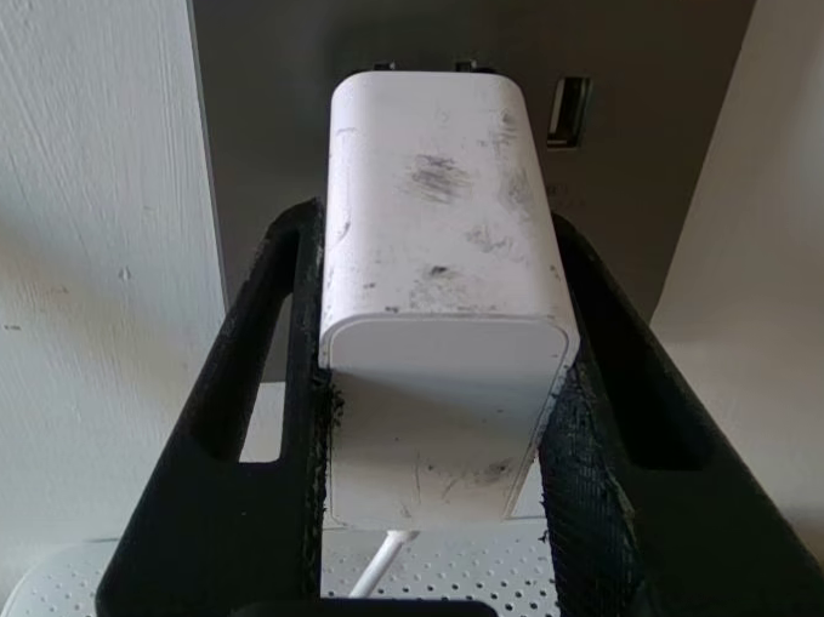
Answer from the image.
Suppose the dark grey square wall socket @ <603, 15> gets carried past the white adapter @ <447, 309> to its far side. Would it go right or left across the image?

left

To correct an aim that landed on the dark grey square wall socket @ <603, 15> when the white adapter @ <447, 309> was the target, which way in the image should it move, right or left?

left

